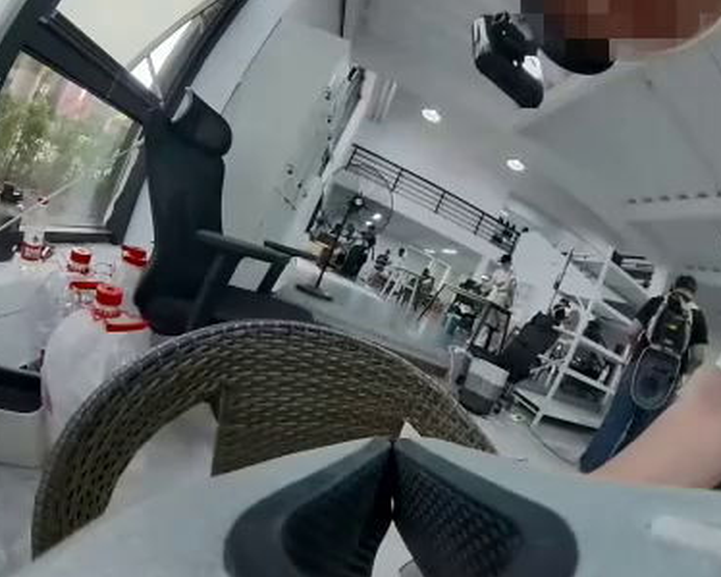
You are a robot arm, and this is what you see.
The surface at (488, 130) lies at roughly 2.7 m from the camera.
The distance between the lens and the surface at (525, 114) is 2.4 m.
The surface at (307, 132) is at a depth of 1.5 m.
